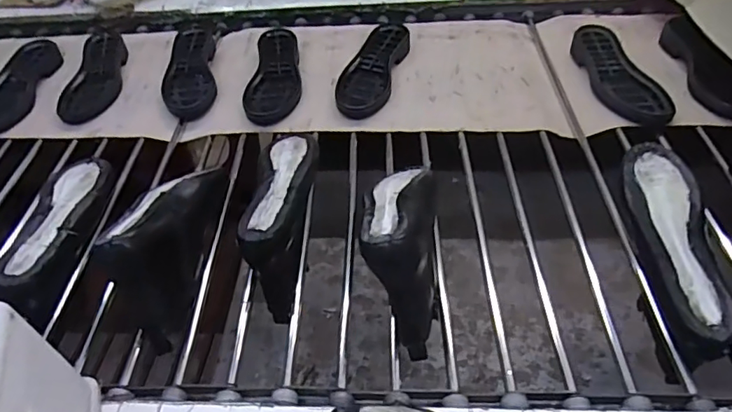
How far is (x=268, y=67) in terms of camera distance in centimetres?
96.7

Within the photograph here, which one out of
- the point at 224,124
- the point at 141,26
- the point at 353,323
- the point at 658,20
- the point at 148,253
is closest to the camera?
the point at 148,253

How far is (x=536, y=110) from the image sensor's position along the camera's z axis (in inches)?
33.73

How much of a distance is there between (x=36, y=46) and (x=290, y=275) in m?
0.80

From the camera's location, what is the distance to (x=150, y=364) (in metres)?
0.59

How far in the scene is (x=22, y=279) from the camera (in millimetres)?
603

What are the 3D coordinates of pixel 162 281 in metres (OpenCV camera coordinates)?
(-0.231, 0.085, 0.606)

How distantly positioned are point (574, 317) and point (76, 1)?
1203 mm

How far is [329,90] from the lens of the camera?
0.93 metres

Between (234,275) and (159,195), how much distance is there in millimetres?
138

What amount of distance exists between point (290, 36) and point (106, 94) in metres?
0.35

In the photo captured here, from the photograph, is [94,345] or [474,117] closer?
[94,345]

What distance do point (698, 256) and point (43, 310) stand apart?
0.73 m

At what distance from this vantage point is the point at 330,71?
969 mm

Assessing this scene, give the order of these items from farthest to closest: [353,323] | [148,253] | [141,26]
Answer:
[141,26] → [353,323] → [148,253]

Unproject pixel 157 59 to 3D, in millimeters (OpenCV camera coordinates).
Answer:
(-402, -281, 1029)

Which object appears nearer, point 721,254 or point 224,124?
point 721,254

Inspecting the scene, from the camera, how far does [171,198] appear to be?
0.65 meters

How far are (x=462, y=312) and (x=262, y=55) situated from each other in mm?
578

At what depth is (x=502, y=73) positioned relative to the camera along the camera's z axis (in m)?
0.94

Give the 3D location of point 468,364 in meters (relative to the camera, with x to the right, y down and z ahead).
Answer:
(0.140, 0.215, 0.729)

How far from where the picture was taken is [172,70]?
0.99m
